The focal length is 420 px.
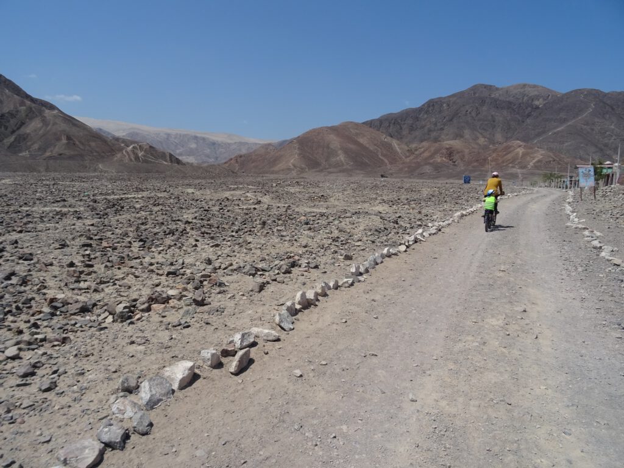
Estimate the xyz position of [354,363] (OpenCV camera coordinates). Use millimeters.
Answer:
(471, 1441, 4680)

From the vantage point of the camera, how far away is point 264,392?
4129mm

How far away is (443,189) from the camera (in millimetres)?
43812

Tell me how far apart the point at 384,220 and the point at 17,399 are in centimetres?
1432

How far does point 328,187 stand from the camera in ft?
140

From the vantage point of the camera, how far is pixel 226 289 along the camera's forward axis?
7324 mm

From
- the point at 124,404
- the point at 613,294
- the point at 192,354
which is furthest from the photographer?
the point at 613,294

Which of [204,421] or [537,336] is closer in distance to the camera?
[204,421]

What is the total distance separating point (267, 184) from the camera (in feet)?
151

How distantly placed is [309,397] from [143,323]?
2.98 metres

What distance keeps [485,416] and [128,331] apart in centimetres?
441

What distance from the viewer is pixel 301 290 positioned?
7172 millimetres

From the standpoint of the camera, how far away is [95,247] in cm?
1055

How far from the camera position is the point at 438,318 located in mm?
5984

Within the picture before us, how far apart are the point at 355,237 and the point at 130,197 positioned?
698 inches

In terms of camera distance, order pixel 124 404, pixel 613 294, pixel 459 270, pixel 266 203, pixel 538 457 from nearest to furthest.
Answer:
1. pixel 538 457
2. pixel 124 404
3. pixel 613 294
4. pixel 459 270
5. pixel 266 203

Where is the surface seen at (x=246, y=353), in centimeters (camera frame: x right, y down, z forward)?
(-71, 130, 456)

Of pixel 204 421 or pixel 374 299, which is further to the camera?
pixel 374 299

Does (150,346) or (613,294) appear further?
(613,294)

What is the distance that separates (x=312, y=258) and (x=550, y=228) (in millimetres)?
9497

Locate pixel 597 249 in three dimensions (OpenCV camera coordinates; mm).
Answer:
(6949, 378, 10234)

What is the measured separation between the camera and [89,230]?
13.0 m

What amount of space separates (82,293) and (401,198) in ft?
79.5
